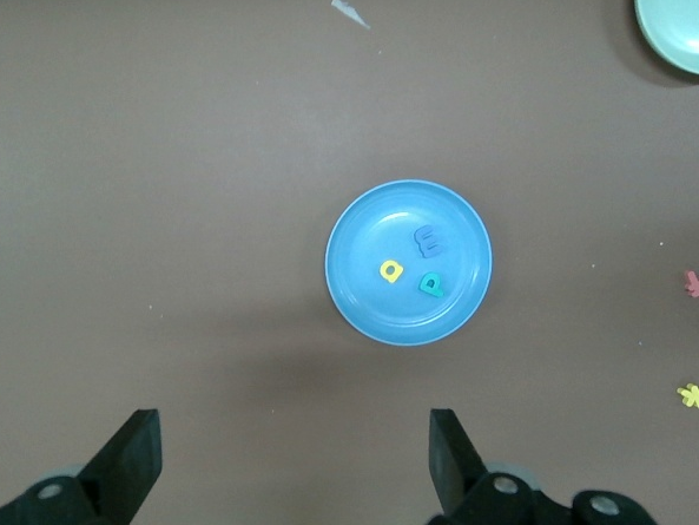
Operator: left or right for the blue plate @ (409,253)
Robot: Easy: right.
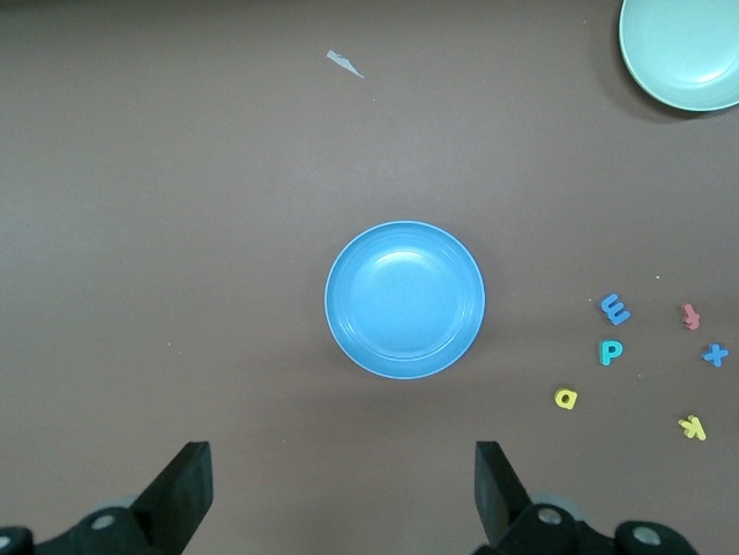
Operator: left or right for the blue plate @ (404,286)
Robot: Easy: right.
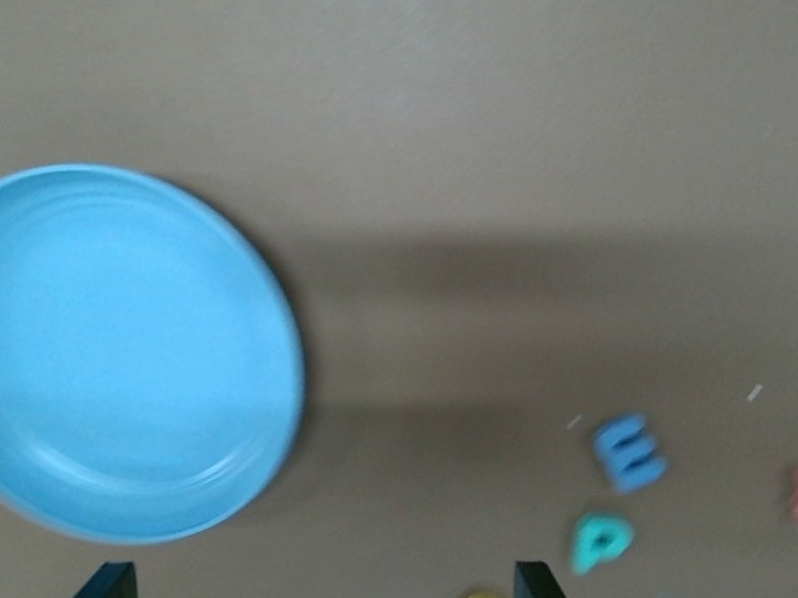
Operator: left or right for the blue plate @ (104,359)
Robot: Easy: left.
